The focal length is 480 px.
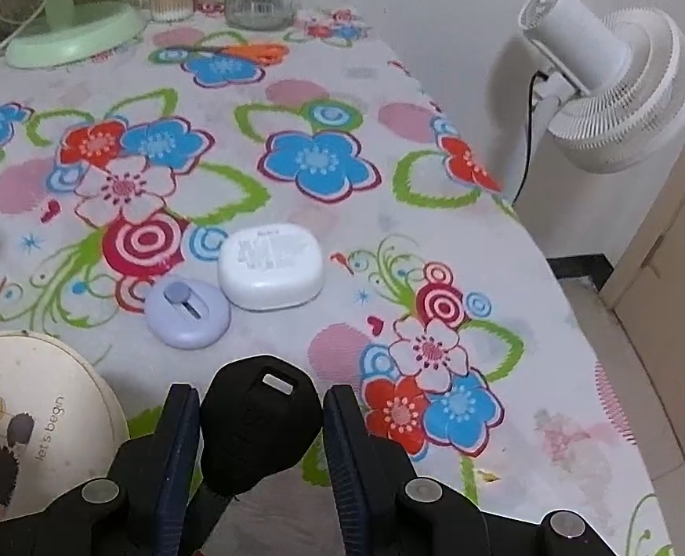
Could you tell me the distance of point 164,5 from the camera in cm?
48.2

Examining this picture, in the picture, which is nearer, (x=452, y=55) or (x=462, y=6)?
(x=462, y=6)

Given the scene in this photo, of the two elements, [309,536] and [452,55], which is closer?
[309,536]

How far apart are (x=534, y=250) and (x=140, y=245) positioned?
23.6cm

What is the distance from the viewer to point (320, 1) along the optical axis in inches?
22.79

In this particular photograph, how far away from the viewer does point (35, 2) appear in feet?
1.560

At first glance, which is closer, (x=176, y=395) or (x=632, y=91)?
(x=176, y=395)

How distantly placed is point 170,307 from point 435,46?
652mm

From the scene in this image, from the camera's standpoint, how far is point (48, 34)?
16.34 inches

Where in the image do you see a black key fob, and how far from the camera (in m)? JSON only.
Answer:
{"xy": [261, 420], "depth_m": 0.116}

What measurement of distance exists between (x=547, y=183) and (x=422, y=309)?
903mm

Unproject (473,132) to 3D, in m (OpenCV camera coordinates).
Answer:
(0.247, -0.262, 0.838)

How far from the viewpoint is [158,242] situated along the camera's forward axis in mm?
254

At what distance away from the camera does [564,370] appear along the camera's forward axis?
0.232 meters

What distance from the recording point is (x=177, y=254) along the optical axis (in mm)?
250

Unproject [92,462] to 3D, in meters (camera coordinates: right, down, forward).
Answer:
(-0.061, 0.047, 0.102)

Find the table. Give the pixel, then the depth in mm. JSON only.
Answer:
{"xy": [539, 369], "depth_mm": 230}

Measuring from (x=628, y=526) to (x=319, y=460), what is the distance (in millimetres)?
154

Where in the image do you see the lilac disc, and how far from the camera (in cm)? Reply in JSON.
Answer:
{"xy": [186, 314], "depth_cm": 21.5}

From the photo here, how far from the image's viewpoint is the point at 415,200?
30.5 cm
